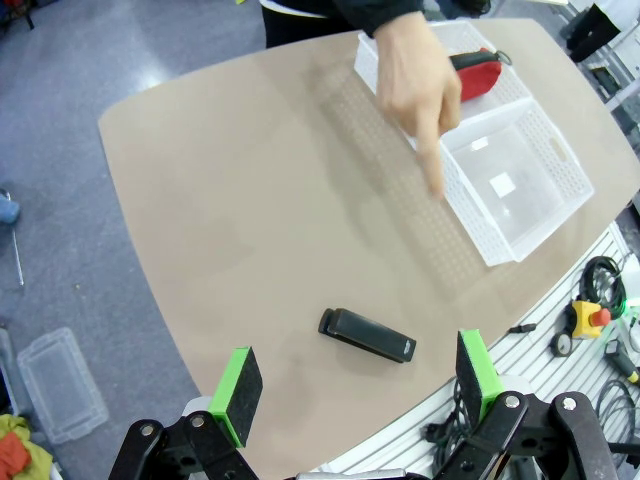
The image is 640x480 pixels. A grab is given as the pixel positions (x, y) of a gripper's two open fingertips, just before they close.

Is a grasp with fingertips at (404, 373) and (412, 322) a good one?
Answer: No

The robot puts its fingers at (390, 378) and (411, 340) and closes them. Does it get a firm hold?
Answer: No

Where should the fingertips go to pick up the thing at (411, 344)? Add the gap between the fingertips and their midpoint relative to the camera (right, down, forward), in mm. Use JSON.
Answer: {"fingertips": [[348, 351], [381, 321]], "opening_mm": 57, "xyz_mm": [55, 112, 438]}

